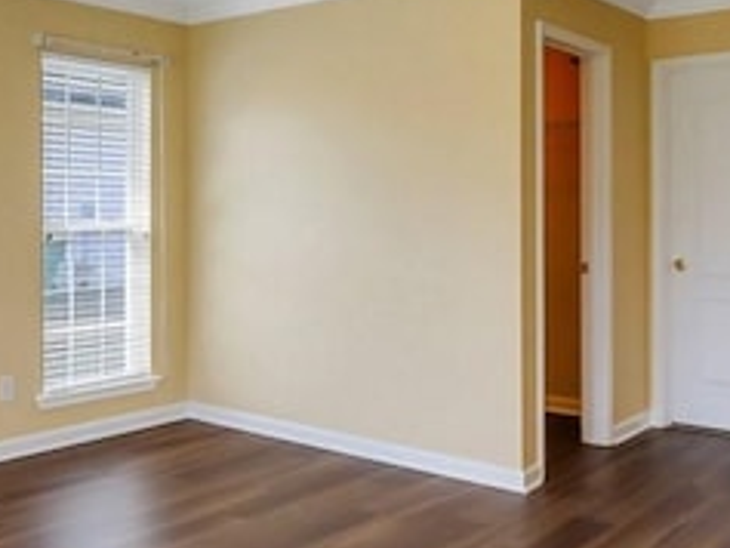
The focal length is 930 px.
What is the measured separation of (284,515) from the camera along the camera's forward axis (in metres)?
3.98

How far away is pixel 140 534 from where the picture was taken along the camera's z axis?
11.9 ft

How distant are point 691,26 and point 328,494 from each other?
11.1ft

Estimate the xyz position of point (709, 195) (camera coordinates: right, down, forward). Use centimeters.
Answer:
(186, -46, 571)

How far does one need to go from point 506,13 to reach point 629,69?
4.64ft

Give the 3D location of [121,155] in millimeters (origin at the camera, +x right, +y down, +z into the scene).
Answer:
(-1417, -689, 5194)

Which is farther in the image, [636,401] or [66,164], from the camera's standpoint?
[636,401]

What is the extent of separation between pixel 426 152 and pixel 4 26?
221cm

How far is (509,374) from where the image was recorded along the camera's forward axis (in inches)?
178

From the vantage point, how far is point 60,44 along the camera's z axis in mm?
4648

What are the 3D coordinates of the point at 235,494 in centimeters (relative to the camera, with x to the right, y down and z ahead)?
(-61, 99, 423)

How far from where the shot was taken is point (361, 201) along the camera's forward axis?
16.2 ft

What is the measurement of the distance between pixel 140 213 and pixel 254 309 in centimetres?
87

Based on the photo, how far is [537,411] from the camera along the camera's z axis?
15.3ft

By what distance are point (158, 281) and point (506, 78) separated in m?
2.31

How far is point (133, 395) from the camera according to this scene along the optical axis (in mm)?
5289

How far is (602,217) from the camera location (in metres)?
5.38

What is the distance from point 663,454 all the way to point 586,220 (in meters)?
1.27

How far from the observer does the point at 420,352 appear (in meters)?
4.79

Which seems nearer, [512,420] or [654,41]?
[512,420]

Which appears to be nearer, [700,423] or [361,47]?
[361,47]
